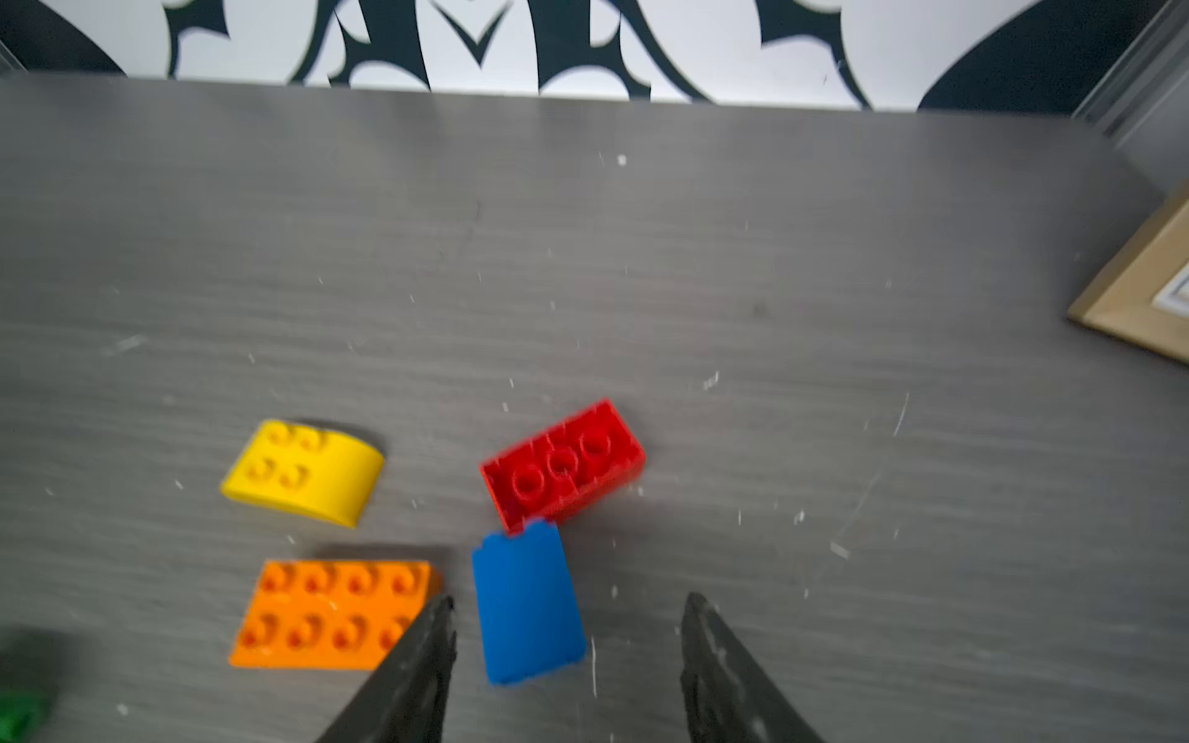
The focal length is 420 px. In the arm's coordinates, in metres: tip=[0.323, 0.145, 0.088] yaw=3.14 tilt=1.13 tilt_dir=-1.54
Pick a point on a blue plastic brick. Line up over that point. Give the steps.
Blue plastic brick: at (534, 638)
Spot straight below the gripper: (583, 638)
Error right in the picture ≈ -0.015 m
Error up in the picture ≈ 0.000 m
Picture right, in the arm's axes = (cos(yaw), sin(yaw)) = (cos(3.14), sin(3.14)) = (-1.000, 0.002)
Picture up, in the arm's axes = (-sin(yaw), cos(yaw)) = (-0.002, -1.000)
Move = error right × picture right + error up × picture up = -0.015 × (-1.000, 0.002) + 0.000 × (-0.002, -1.000) = (0.015, 0.000) m
Goal = tip + move = (0.323, 0.145) + (0.015, 0.000) = (0.338, 0.145) m
Length of the move = √(0.015² + 0.000²) = 0.015 m
Lined up before moving (within 0.02 m)? 0.015 < 0.02, so yes
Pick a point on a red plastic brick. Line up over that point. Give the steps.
Red plastic brick: at (559, 470)
Spot straight below the gripper: (583, 638)
Error right in the picture ≈ -0.011 m
Error up in the picture ≈ 0.059 m
Picture right, in the arm's axes = (cos(yaw), sin(yaw)) = (cos(3.14), sin(3.14)) = (-1.000, 0.002)
Picture up, in the arm's axes = (-sin(yaw), cos(yaw)) = (-0.002, -1.000)
Move = error right × picture right + error up × picture up = -0.011 × (-1.000, 0.002) + 0.059 × (-0.002, -1.000) = (0.011, -0.059) m
Goal = tip + move = (0.323, 0.145) + (0.011, -0.059) = (0.334, 0.086) m
Length of the move = √(0.011² + (-0.059)²) = 0.060 m
Lined up before moving (within 0.02 m)? 0.060 ≥ 0.02, so no
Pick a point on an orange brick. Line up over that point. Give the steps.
Orange brick: at (332, 615)
Spot straight below the gripper: (583, 638)
Error right in the picture ≈ -0.085 m
Error up in the picture ≈ 0.008 m
Picture right, in the arm's axes = (cos(yaw), sin(yaw)) = (cos(3.14), sin(3.14)) = (-1.000, 0.002)
Picture up, in the arm's axes = (-sin(yaw), cos(yaw)) = (-0.002, -1.000)
Move = error right × picture right + error up × picture up = -0.085 × (-1.000, 0.002) + 0.008 × (-0.002, -1.000) = (0.085, -0.008) m
Goal = tip + move = (0.323, 0.145) + (0.085, -0.008) = (0.408, 0.137) m
Length of the move = √(0.085² + (-0.008)²) = 0.085 m
Lined up before moving (within 0.02 m)? 0.085 ≥ 0.02, so no
